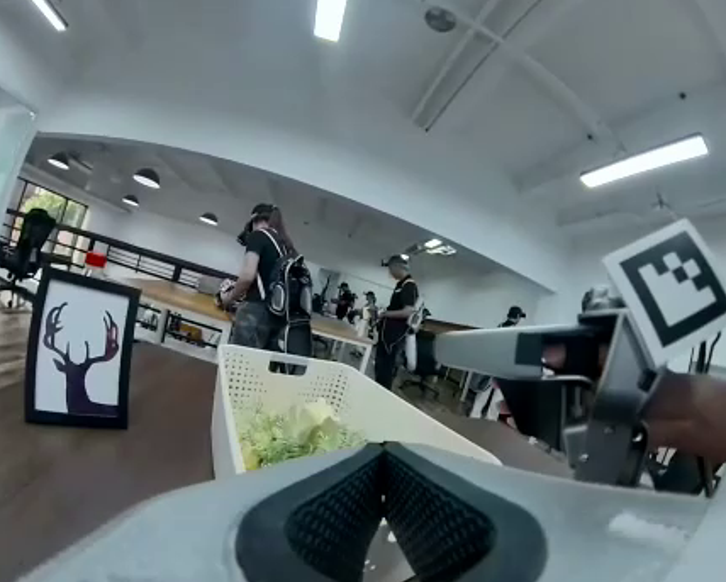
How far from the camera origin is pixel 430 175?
2913 mm

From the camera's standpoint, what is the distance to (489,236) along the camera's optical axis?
3020 millimetres

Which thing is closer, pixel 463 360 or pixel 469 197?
pixel 463 360

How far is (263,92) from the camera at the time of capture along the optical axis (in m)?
2.543

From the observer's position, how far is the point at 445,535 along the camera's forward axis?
5.6 centimetres

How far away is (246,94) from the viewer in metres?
2.511

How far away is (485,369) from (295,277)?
55.99 inches

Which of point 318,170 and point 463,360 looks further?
point 318,170

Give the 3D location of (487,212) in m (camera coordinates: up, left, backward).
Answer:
(1.032, -1.576, -3.033)

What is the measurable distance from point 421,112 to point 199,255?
4.394 meters

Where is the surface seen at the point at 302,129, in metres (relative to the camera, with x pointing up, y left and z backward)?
(1.806, 0.686, -2.651)

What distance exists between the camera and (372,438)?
1.253 ft

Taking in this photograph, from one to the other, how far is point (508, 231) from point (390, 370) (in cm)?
235.7

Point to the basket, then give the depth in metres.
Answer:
(265,380), 0.418 metres

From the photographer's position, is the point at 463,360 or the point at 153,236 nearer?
the point at 463,360

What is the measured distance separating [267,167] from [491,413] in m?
4.003

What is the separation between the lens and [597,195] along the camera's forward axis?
2.477 meters

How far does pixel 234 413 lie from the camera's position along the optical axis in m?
0.385
